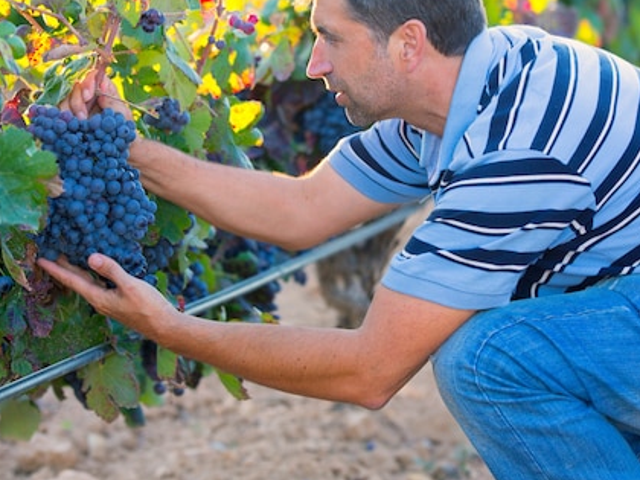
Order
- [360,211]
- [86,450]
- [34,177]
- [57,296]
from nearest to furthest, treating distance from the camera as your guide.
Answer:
[34,177]
[57,296]
[360,211]
[86,450]

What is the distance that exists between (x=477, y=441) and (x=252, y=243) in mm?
973

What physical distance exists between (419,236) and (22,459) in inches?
75.4

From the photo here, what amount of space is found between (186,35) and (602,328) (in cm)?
119

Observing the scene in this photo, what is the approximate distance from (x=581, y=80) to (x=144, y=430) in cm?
219

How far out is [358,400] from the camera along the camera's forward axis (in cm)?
234

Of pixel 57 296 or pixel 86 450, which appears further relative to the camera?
pixel 86 450

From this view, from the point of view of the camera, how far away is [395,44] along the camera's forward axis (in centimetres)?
241

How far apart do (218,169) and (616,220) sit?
844 mm

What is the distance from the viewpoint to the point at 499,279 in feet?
7.47

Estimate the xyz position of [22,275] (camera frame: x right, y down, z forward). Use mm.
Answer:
(-507, 60, 2124)

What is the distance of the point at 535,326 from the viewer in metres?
2.36

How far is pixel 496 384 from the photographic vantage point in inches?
91.7

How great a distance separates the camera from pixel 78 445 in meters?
3.91

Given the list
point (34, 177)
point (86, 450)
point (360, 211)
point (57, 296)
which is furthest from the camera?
point (86, 450)

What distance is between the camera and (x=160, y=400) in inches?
125

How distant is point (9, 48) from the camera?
2333 millimetres

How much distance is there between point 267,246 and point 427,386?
1.48 m

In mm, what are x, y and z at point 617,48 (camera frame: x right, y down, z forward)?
(1559, -1006, 6604)

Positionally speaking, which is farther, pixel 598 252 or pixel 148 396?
pixel 148 396

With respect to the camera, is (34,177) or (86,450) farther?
(86,450)

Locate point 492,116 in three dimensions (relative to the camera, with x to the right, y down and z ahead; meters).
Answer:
(0.32, -0.23, 2.30)

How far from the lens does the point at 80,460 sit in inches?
149
